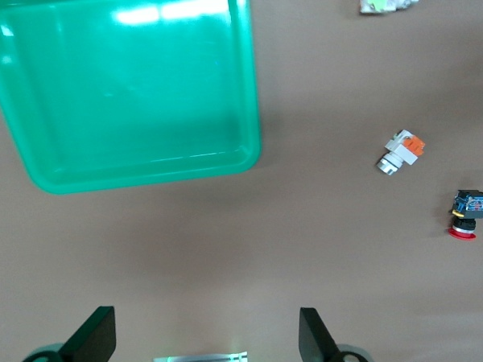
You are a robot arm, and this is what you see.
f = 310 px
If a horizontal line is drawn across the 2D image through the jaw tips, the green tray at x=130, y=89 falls above it.
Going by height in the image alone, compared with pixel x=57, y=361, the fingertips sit higher.
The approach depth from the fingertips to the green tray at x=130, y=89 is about 279mm.
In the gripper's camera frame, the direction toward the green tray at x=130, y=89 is up.
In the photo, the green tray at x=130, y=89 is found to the left of the gripper.
